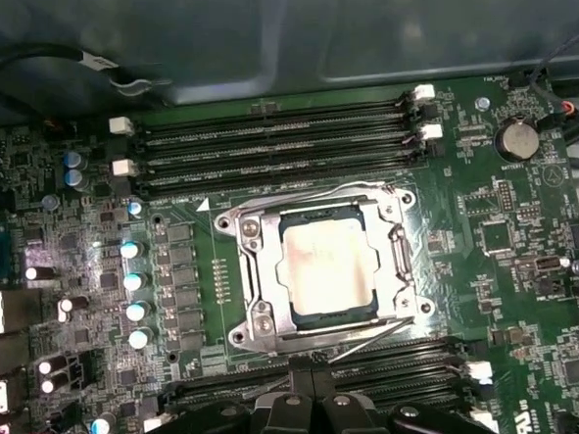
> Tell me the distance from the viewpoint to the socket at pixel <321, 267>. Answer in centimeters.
The distance between the lens and the socket at pixel <321, 267> is 18.6 centimetres.
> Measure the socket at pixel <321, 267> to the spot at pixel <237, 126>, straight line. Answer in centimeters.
The vector from the socket at pixel <321, 267> to the spot at pixel <237, 126> has a length of 8.2 centimetres.
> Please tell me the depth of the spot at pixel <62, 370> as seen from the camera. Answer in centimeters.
The spot at pixel <62, 370> appears at a camera distance of 17.2 centimetres.
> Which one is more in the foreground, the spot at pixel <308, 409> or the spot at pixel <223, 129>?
Looking at the spot at pixel <308, 409> and the spot at pixel <223, 129>, the camera sits closer to the spot at pixel <308, 409>.
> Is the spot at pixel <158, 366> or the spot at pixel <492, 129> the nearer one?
Checking the spot at pixel <158, 366> against the spot at pixel <492, 129>, the one with less depth is the spot at pixel <158, 366>.
